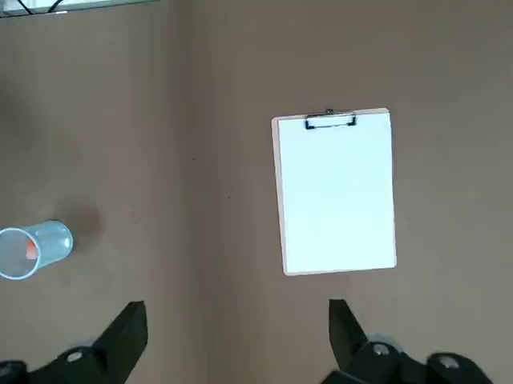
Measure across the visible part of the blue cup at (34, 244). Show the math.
True size ≈ 7.8 cm
Opposite edges: (31, 225), (38, 268)
Size in the image = sqrt((38 - 31)^2 + (268 - 225)^2) = 44 px
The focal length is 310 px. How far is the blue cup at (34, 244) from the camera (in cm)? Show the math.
Depth = focal length * true size / size in the image = 310 * 7.8 / 44 = 55.0 cm
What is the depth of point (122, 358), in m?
0.114
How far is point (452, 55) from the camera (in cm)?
57.5
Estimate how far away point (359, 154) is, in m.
0.590
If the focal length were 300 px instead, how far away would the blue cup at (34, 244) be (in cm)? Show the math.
Depth = focal length * true size / size in the image = 300 * 7.8 / 44 = 53.2 cm
